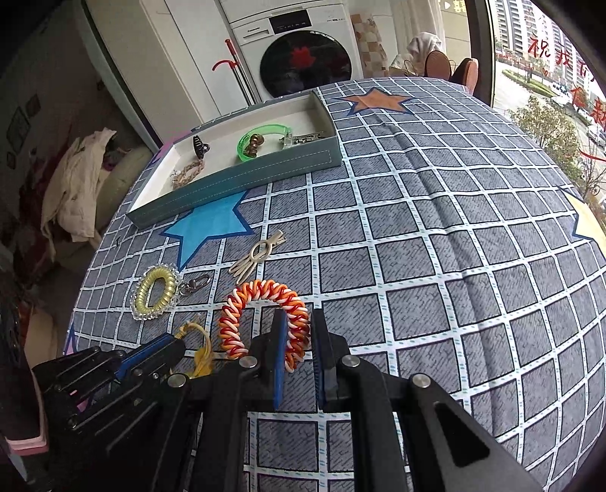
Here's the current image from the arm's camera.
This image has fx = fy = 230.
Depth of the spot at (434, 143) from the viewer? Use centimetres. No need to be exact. Close to 22 cm.
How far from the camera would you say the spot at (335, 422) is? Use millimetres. Close to 106 mm.
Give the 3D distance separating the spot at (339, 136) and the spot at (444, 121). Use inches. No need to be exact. I'd say 6 in.
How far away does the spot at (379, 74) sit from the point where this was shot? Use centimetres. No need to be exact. 98 cm or so.
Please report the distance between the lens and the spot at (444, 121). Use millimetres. Roughly 240 mm.
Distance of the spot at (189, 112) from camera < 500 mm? No.
